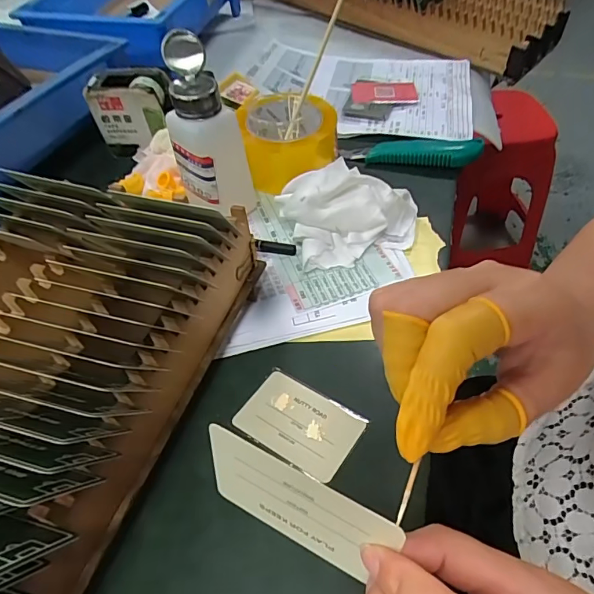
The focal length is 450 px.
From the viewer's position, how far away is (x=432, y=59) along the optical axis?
66.3cm

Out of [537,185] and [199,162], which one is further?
[537,185]

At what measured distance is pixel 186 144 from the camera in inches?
16.28

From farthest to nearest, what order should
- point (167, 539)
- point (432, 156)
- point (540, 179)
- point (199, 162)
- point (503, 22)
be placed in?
point (540, 179) → point (503, 22) → point (432, 156) → point (199, 162) → point (167, 539)

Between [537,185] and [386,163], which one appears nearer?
[386,163]

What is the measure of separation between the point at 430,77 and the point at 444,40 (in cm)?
8.9

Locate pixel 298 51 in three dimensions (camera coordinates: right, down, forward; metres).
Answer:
(0.007, -0.352, 0.691)

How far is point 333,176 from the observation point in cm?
41.1

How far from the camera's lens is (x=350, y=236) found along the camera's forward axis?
1.414 feet

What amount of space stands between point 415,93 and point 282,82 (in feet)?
0.576

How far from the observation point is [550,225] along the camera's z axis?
1488mm

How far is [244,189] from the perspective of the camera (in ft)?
1.555

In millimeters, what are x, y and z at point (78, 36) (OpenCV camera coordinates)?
(-254, -304, 593)

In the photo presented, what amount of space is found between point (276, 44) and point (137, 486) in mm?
629

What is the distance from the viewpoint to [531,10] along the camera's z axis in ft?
2.209

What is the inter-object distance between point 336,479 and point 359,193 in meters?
0.258

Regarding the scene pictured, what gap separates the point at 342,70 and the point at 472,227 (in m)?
0.941

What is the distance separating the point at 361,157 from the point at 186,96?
0.219m

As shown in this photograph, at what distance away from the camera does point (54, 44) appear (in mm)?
616

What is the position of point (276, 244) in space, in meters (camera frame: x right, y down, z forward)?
(-0.017, -0.048, 0.434)

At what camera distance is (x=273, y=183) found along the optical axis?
1.659 ft

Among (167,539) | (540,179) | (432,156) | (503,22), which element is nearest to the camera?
(167,539)
